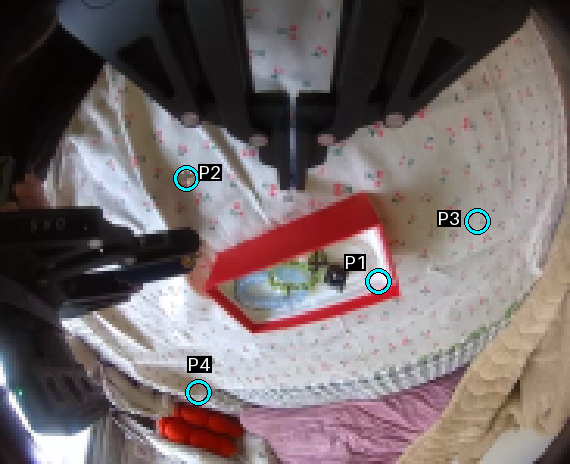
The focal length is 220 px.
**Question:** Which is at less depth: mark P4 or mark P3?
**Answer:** mark P3

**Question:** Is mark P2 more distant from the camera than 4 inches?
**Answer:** yes

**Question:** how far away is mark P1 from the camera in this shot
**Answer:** 8.1 inches

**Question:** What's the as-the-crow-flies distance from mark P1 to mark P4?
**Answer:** 22.1 inches

